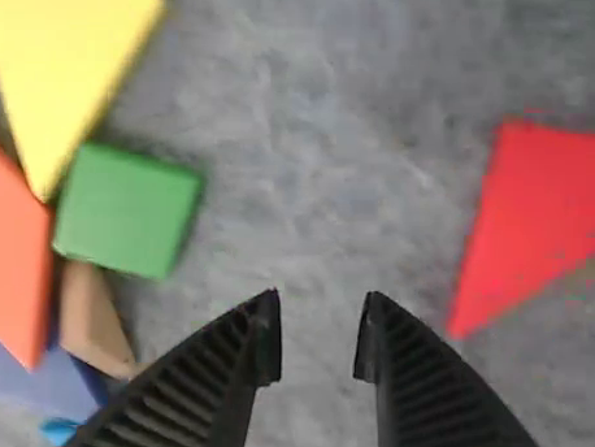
the green square at (127,208) camera distance = 173 mm.
the red triangle at (563,211) / the green square at (127,208) distance = 128 mm.
farther of the surface at (586,430) and the surface at (415,412) = The surface at (586,430).
depth reading for the red triangle at (563,211) = 173 mm.
